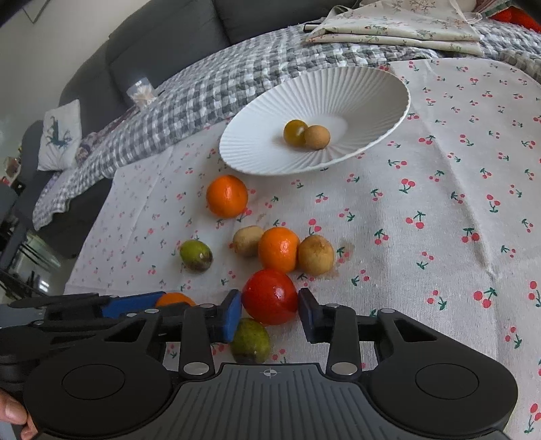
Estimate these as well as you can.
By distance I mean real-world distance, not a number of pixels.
Q: What's the length of the vector from the point at (x=225, y=179) to the point at (x=108, y=323)? No need to be exact.
A: ~17cm.
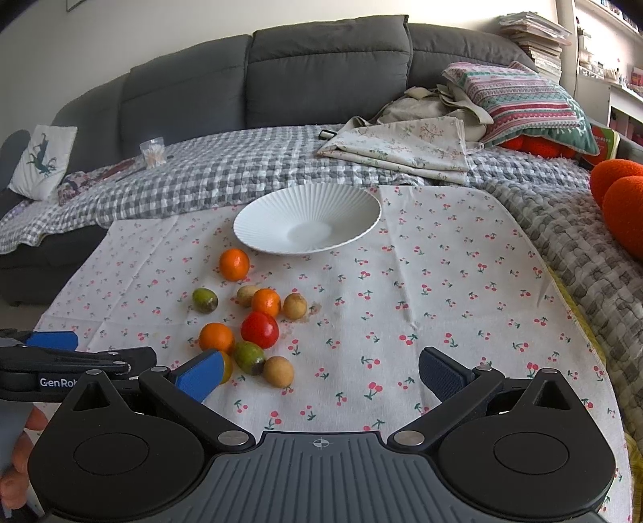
Q: What's the length of the vector from the point at (x=126, y=58) to the point at (x=86, y=234)? No need to be exact.
A: ~108cm.
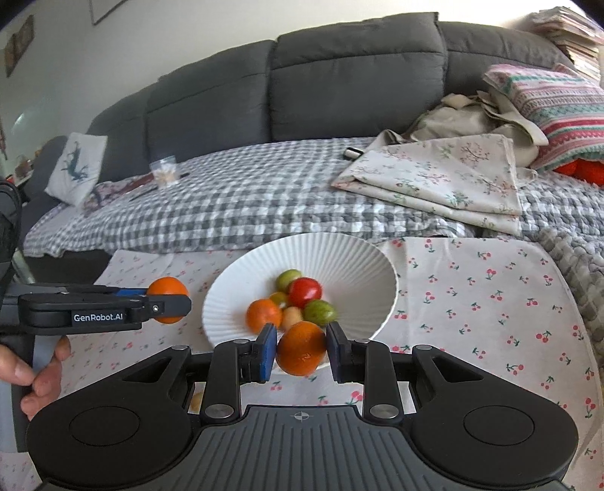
Q: What's the length of the vector from the point at (x=282, y=230) to the point at (x=503, y=310)? No need to be exact.
A: ~32cm.
